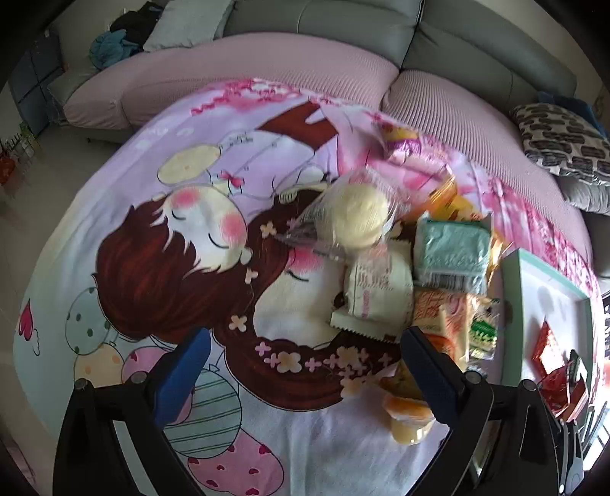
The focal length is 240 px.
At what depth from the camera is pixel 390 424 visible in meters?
0.132

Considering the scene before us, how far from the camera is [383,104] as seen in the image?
0.379 m

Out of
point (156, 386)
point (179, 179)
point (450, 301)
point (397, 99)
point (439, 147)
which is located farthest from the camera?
point (397, 99)

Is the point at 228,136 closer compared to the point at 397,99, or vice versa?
the point at 228,136

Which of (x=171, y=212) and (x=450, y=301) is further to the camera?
(x=171, y=212)

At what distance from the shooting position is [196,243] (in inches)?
6.85

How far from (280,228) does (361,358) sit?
11.9 cm

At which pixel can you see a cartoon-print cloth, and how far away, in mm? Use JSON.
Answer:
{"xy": [160, 214], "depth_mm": 177}

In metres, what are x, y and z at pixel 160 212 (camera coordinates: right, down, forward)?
(-0.128, -0.045, 0.178)

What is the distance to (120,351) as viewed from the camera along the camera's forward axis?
0.129 metres

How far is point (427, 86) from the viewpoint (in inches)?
16.82

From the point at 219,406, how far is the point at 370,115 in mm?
379

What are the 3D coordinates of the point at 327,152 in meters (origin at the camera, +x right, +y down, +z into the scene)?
(0.024, -0.113, 0.222)

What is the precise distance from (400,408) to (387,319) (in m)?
0.062

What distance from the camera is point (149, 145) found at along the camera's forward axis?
21.4 centimetres

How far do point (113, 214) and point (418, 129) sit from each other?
17.84 inches

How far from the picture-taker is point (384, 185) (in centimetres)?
15.7

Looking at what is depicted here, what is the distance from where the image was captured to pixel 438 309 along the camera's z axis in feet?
0.427
